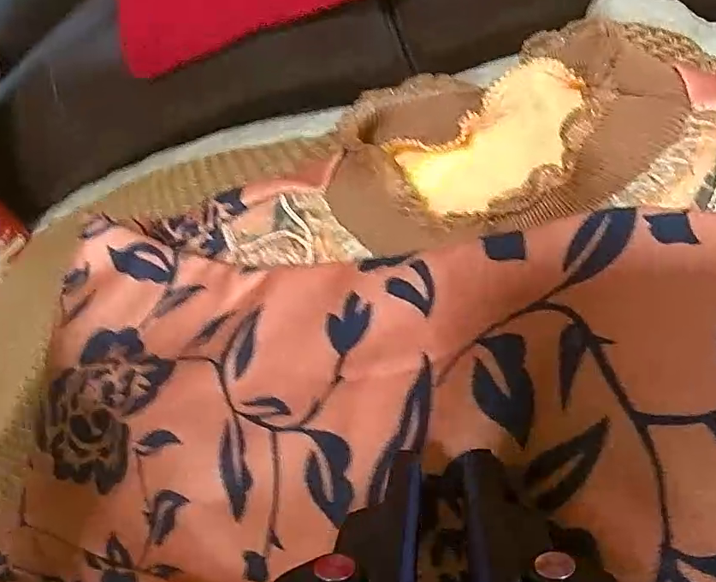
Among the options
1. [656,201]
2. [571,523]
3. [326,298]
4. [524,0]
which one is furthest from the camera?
[524,0]

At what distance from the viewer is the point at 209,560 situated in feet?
0.515

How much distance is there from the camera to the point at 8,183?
1.735 feet

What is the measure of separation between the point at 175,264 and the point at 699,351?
0.233 metres

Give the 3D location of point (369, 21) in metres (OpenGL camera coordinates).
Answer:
(0.003, 0.185, -0.329)

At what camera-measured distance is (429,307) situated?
168 millimetres

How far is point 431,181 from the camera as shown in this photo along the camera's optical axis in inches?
8.65

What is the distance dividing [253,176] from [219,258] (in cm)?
7.1

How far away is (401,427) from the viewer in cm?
15.0

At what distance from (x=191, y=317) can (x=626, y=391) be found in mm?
188

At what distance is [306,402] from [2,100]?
0.551 meters

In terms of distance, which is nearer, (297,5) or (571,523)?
(571,523)

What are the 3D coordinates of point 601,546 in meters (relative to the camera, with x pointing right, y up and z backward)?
(0.051, -0.055, -0.094)

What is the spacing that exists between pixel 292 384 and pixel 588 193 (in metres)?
0.121

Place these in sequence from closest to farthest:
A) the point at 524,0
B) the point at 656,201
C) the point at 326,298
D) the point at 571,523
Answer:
the point at 571,523 < the point at 656,201 < the point at 326,298 < the point at 524,0

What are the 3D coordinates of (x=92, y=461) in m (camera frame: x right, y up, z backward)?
(-0.118, -0.071, -0.201)

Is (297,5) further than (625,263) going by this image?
Yes

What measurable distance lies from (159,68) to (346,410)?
0.361 m

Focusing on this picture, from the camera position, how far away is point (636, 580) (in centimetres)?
8.5

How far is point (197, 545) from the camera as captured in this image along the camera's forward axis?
16.2 centimetres

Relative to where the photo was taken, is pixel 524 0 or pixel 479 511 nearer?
pixel 479 511

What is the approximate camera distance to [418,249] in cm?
19.5

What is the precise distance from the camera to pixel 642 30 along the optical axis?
0.201m
